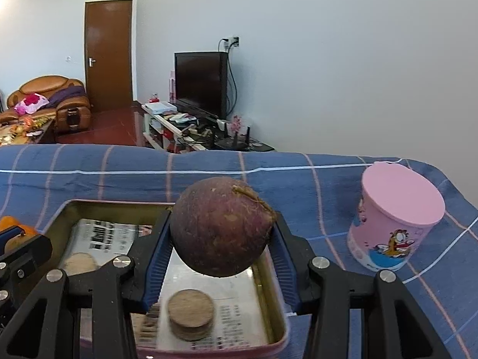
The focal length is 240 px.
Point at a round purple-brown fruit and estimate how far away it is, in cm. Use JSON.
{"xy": [222, 227], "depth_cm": 9.0}
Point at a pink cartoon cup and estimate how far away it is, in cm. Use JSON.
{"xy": [395, 221], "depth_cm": 15.5}
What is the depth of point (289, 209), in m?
0.263
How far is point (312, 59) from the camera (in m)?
1.018
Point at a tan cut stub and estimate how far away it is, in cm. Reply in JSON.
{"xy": [190, 313], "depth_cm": 13.2}
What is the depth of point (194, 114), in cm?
180.5
